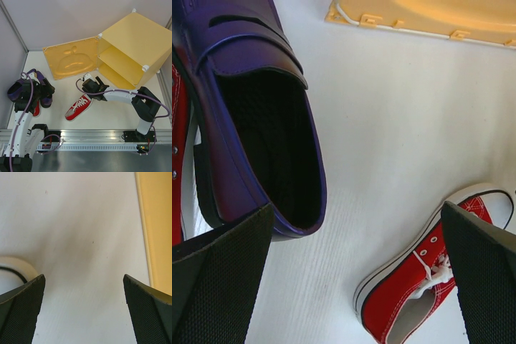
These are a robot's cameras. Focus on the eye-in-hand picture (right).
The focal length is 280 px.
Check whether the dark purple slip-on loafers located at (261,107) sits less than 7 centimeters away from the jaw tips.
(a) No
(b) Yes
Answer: a
